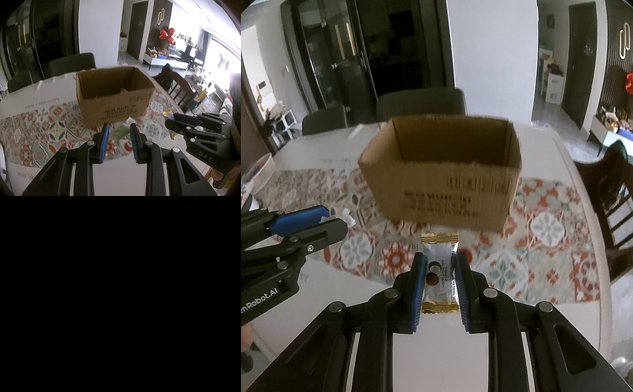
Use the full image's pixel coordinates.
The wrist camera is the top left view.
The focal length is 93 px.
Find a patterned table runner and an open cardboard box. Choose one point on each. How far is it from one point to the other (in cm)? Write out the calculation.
Patterned table runner: at (45, 132), depth ≈ 26.7 cm
Open cardboard box: at (114, 96), depth ≈ 22.9 cm
Offset in the image plane ≈ 31.3 cm
Depth offset = 26.7 - 22.9 = 3.8 cm
Straight-line distance = sqrt(offset in the image plane^2 + depth offset^2) = sqrt(31.3^2 + 3.8^2) = 31.5 cm
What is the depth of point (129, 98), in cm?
25.6
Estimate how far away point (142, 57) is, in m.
2.408
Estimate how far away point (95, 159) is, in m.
0.065
